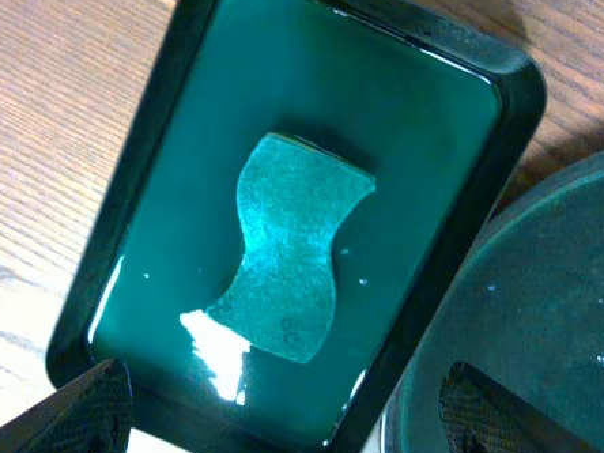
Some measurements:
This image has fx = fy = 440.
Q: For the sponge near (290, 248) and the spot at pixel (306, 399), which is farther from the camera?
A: The spot at pixel (306, 399)
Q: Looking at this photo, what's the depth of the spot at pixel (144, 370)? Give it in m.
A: 0.286 metres
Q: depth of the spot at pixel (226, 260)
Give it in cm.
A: 27.5 centimetres
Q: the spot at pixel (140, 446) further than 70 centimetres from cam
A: No
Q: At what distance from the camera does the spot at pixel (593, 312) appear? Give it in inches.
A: 10.9 inches
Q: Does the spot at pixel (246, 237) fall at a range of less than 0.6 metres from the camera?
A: Yes
